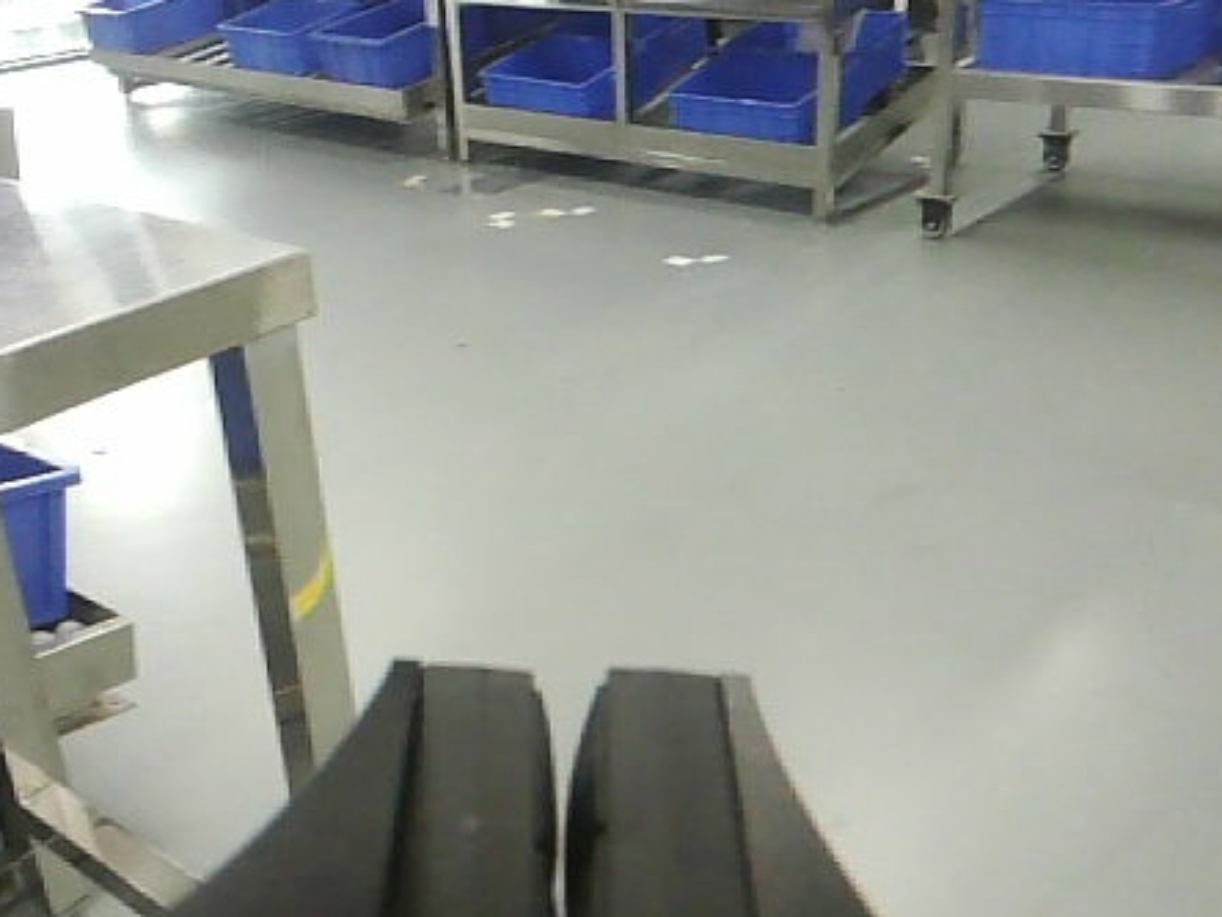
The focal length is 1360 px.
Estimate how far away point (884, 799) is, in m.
1.430
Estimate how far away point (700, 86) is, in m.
3.553
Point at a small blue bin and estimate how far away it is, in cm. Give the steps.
Position in the image: (1083, 20)
Edges: (980, 17), (1219, 25)
Size in pixels = √((1219 - 980)² + (25 - 17)²) = 239 px
Real size ≈ 50.8 cm
Depth = focal length · real size / size in pixels = 1360 · 50.8 / 239 = 289.1 cm
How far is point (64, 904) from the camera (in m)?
1.319
